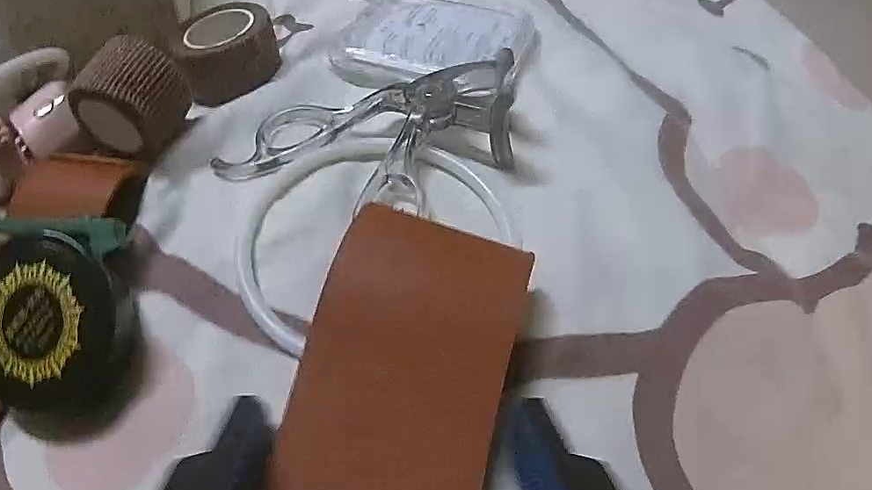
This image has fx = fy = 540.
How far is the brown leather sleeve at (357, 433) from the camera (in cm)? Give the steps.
True size ≈ 4.3 cm
Edges: (284, 419), (488, 458)
Size in pixels = sqrt((488 - 284)^2 + (458 - 419)^2) = 208 px
Depth = focal length * true size / size in pixels = 540 * 4.3 / 208 = 11.2 cm
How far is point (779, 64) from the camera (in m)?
0.201
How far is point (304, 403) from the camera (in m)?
0.109
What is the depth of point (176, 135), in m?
0.175
